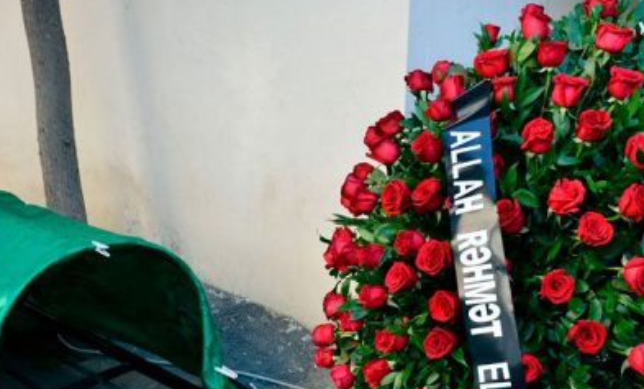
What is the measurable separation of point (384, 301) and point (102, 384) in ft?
7.19

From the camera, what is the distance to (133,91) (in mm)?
6245

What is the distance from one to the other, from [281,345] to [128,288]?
50.3 inches

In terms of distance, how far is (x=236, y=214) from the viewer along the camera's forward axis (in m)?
5.58

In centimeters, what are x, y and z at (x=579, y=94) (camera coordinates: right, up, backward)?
(80, 31, -270)

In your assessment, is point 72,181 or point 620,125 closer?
point 620,125

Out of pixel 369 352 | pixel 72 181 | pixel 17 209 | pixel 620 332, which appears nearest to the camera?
pixel 620 332

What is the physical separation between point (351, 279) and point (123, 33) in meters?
3.72

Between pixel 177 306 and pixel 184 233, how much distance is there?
2187mm

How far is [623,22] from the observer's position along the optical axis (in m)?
3.06

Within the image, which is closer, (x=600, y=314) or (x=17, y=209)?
(x=600, y=314)

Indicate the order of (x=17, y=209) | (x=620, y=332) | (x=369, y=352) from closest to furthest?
1. (x=620, y=332)
2. (x=369, y=352)
3. (x=17, y=209)

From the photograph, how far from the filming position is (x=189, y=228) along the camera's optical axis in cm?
602

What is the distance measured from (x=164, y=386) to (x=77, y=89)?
318cm

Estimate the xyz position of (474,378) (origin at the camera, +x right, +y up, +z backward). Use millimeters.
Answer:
(485, -587, -2664)

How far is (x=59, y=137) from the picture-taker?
5476 millimetres

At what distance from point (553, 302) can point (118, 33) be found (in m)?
4.53

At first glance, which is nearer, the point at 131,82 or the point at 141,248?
the point at 141,248

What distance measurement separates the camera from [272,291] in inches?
215

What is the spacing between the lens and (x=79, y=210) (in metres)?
5.61

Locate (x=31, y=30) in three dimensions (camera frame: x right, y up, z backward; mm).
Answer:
(-1861, 1046, -5358)

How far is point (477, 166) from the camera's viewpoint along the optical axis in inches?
107

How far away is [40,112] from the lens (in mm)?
5485
